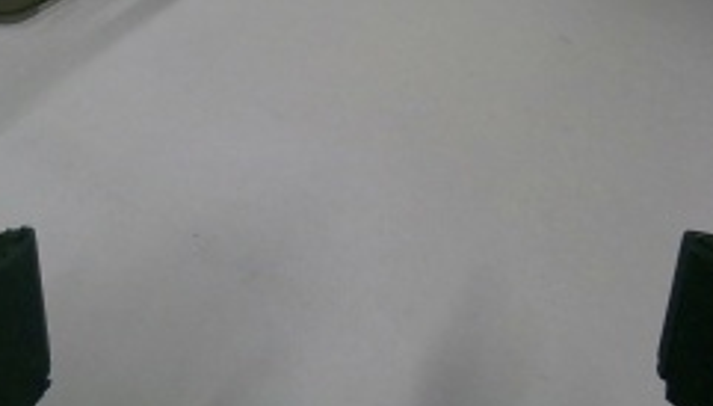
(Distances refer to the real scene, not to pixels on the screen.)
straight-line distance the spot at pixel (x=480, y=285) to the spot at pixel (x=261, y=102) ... 8.5 centimetres
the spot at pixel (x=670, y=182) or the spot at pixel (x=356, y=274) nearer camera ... the spot at pixel (x=356, y=274)
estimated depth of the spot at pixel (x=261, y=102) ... 19.6 centimetres
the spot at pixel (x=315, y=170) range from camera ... 18.2 centimetres
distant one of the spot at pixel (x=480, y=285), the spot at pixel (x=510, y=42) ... the spot at pixel (x=510, y=42)
